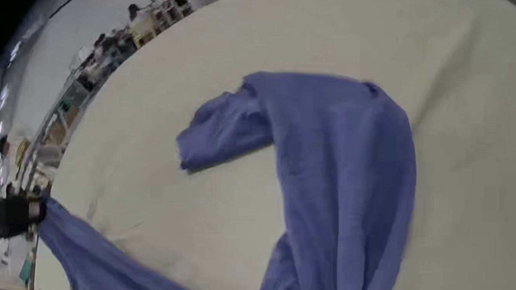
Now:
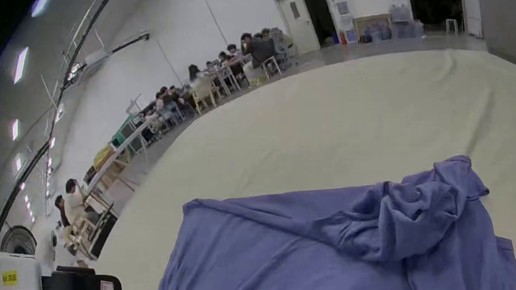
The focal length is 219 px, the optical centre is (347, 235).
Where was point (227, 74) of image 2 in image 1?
[171, 5]
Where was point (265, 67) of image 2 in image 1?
out of view
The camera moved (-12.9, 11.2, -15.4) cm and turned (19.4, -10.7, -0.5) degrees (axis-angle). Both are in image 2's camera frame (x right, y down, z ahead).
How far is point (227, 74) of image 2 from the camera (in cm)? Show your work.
In image 1: (171, 5)
Lens distortion: too large to triangulate
Estimated depth ≈ 362.1 cm
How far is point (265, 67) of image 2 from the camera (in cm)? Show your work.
In image 1: out of view, so can't triangulate
Estimated depth ≈ 351.0 cm
